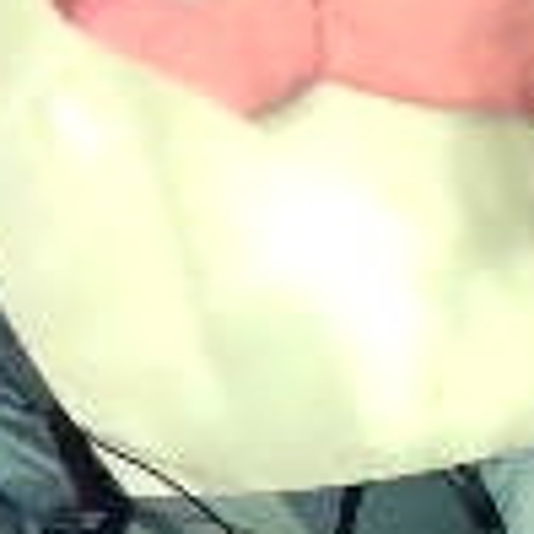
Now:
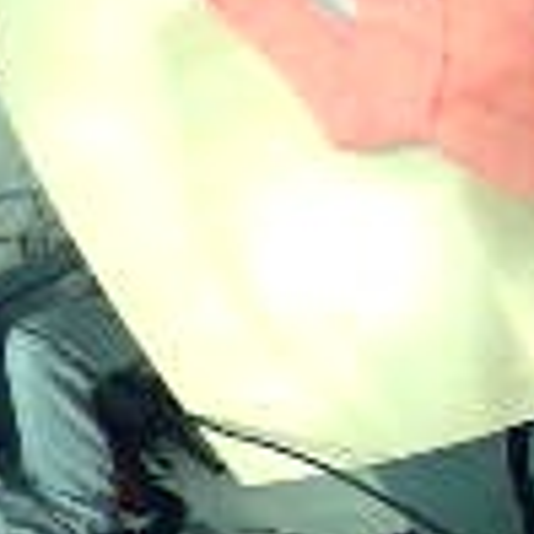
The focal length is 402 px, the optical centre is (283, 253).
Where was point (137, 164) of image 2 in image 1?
[22, 215]
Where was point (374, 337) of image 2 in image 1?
[213, 387]
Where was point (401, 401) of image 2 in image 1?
[243, 443]
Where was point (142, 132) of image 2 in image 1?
[24, 188]
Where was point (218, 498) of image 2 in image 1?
hidden
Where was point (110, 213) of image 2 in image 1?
[6, 253]
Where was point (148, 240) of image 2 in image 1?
[35, 280]
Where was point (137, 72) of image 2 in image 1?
[18, 134]
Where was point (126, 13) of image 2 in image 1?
[8, 78]
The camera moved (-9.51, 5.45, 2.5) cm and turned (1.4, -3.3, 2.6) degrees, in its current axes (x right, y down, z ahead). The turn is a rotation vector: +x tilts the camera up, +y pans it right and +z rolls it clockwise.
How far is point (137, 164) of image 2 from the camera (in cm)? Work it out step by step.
Same point in image 1: (22, 215)
Lens distortion: too large to triangulate
Depth by eye: about 30.1 cm
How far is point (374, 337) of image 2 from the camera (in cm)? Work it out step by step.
Same point in image 1: (213, 387)
Lens distortion: small
With the camera's turn undone = (213, 387) rotated by (-1.4, 3.3, -2.6) degrees = (242, 399)
Parallax in x = 242 - 374 = -132 px
Pixels from centre = 242 - 283 = -41 px
Depth = (focal length * move right - pixels from centre * move ahead) / parallax = (402 * (-9.51) - (-41) * 2.5) / (-132) = (-3823.02 - (-102.5)) / (-132) = -3720.52 / (-132) = 28.2 cm
